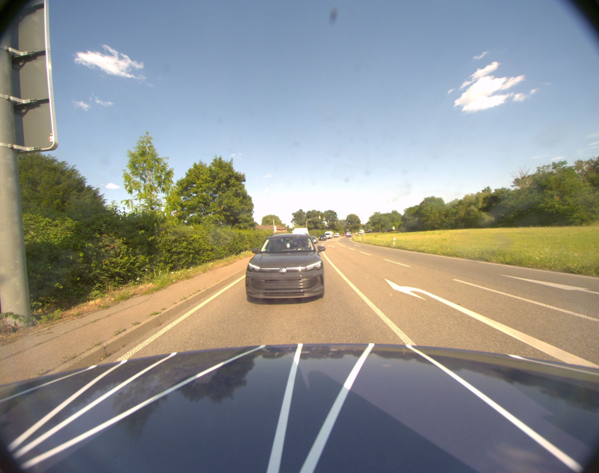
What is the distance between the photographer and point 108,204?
1237 centimetres

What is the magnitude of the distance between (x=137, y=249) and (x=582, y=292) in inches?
483

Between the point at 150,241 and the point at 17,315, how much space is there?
13.5ft

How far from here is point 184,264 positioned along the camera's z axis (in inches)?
383

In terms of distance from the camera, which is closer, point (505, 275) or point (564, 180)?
point (505, 275)

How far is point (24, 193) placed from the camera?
10245 millimetres

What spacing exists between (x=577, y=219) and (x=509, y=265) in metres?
54.4

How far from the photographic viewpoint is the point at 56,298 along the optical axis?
4.58 metres

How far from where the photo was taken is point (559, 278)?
6694 mm

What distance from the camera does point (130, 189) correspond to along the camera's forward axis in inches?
565

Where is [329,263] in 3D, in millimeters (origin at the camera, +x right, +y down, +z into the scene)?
(1703, 1444, 12397)

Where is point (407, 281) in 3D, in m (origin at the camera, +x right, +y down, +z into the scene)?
(3.60, 1.44, 7.08)

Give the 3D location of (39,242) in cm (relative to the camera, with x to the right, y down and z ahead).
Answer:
(-562, 9, 453)

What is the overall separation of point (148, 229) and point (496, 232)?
33.2m

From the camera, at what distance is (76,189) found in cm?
1259

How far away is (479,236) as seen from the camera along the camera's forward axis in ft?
74.1

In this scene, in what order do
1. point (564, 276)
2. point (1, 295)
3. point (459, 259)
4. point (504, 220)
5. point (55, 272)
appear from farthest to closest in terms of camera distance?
point (504, 220) → point (459, 259) → point (564, 276) → point (55, 272) → point (1, 295)

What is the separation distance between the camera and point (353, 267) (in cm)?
1069

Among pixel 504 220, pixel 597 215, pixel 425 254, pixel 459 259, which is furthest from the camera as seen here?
pixel 504 220

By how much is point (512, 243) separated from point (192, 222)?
92.6 feet

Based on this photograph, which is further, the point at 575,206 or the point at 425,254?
the point at 575,206

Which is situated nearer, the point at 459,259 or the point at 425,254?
the point at 459,259

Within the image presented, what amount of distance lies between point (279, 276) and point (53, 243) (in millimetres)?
5086
